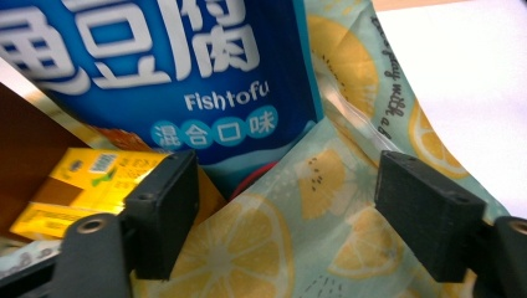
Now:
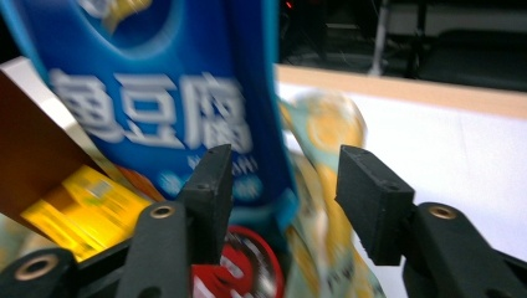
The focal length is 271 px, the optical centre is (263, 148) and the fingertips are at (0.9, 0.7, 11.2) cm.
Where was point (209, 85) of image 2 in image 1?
out of view
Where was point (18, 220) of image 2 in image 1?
[8, 236]
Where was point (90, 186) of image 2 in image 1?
[88, 166]
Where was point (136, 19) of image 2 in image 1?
out of view
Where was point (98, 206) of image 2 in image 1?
[109, 180]
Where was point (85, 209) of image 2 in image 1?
[91, 190]
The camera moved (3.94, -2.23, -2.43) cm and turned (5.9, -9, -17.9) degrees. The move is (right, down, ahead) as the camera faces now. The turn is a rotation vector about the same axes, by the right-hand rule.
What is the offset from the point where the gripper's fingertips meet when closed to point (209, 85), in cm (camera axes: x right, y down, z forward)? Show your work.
Match in image 1: out of view, so can't triangulate
Depth ≈ 13.1 cm
Right of the camera = (x - centre x) · depth / focal length = (209 - 263) · 13.1 / 271 = -2.6 cm
Down from the camera = (y - centre y) · depth / focal length = (85 - 148) · 13.1 / 271 = -3.0 cm
Offset = (right, down, depth) - fingertips = (-2.6, -3.0, 13.1) - (0.9, 0.7, 11.2) = (-3.5, -3.7, 1.9) cm
Between the fingers? no
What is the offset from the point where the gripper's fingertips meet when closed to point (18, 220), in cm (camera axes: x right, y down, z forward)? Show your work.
Match in image 1: (8, 236)
Lens distortion: small
Corrected for the turn = (8, 236) rotated by (-5.9, 9, 17.9) degrees = (57, 185)
Parallax in x = 57 - 18 = 39 px
Pixels from centre = 57 - 263 = -206 px
Depth = (focal length · move right - pixels from centre · move ahead) / parallax = (271 · 3.94 - (-206) · (-2.43)) / 39 = (1067.74 - 500.58) / 39 = 567.16 / 39 = 14.5 cm
Right of the camera = (x - centre x) · depth / focal length = (18 - 263) · 14.5 / 271 = -13.1 cm
Down from the camera = (y - centre y) · depth / focal length = (220 - 148) · 14.5 / 271 = 3.9 cm
Offset = (right, down, depth) - fingertips = (-13.1, 3.9, 14.5) - (0.9, 0.7, 11.2) = (-14.0, 3.2, 3.3) cm
Between the fingers? no
